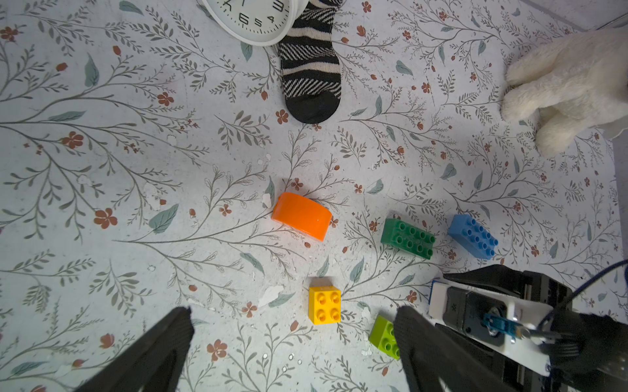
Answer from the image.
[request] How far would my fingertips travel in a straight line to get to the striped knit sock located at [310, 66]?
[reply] About 265 mm.
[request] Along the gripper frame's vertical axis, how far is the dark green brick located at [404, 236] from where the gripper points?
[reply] 79 mm down.
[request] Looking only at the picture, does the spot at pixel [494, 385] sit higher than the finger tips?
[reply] No.
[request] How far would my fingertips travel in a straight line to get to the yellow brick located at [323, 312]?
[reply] About 158 mm.
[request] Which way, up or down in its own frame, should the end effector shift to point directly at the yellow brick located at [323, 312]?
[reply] Down.
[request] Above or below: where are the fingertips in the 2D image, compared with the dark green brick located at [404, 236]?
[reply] Below.
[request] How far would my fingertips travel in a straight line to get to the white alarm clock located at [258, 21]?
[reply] About 268 mm.
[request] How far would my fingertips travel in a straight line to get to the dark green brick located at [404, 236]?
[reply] About 223 mm.
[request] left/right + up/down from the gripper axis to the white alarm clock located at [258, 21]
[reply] 43 mm left and 138 mm up.
